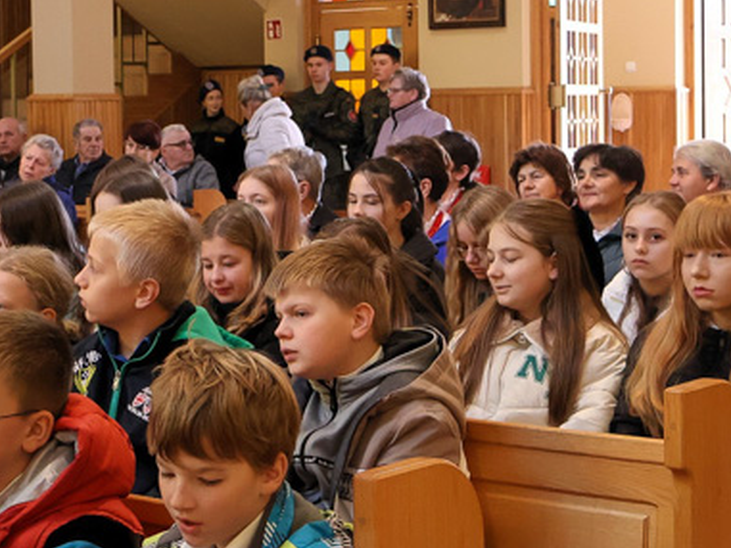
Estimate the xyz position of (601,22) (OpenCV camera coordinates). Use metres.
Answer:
(2.04, -2.19, 14.16)

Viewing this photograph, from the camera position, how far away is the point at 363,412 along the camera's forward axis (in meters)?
2.89

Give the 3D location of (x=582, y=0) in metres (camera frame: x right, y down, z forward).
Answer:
(1.77, -2.24, 13.33)

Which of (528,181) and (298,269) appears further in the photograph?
(528,181)

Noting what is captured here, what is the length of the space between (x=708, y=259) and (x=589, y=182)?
2.45m

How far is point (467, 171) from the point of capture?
712cm

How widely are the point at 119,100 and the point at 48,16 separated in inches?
34.1

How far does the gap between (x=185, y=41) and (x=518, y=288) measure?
39.7ft

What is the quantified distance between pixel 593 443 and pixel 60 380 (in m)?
1.02

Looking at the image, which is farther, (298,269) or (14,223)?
(14,223)

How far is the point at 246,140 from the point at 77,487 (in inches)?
354

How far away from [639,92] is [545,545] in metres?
12.0

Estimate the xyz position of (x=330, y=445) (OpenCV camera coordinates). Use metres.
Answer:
(-0.06, 0.31, 2.90)

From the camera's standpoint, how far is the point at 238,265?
13.6 feet

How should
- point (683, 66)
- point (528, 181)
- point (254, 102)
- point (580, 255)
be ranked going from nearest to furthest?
1. point (580, 255)
2. point (528, 181)
3. point (254, 102)
4. point (683, 66)

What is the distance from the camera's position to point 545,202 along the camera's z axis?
12.5 ft

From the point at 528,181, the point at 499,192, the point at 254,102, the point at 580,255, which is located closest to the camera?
the point at 580,255

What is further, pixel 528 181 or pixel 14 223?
pixel 528 181

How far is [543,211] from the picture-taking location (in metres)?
3.74

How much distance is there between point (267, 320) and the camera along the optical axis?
4.00 metres

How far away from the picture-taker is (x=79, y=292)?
3.58 metres

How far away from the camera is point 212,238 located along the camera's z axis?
4162mm

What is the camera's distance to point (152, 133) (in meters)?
10.5
